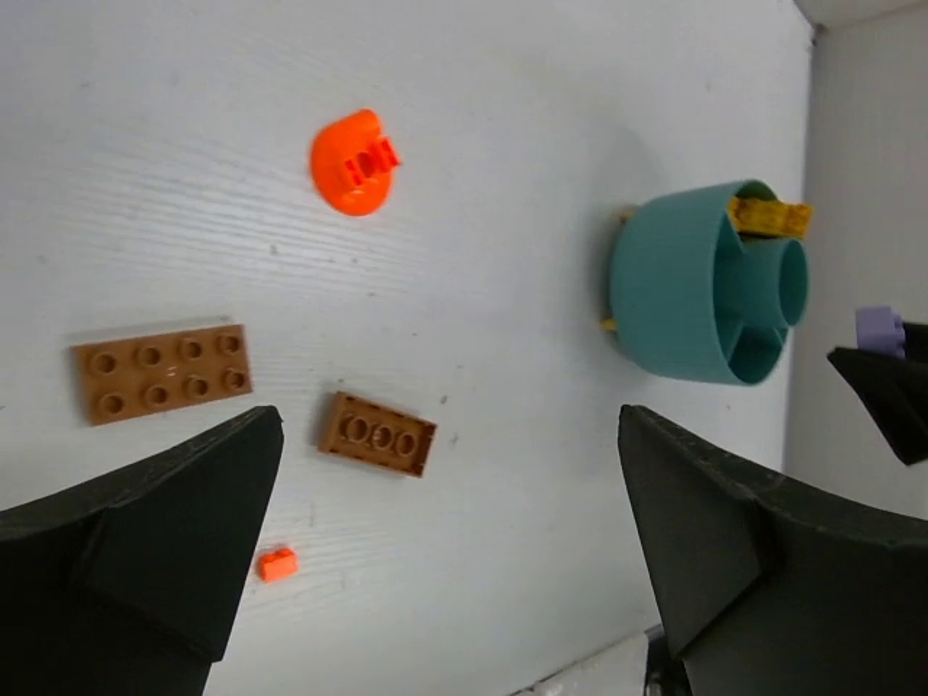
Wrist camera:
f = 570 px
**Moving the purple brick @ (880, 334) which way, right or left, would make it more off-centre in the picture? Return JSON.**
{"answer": "right"}

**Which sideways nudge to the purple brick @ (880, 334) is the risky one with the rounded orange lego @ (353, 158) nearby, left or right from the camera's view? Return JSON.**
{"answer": "left"}

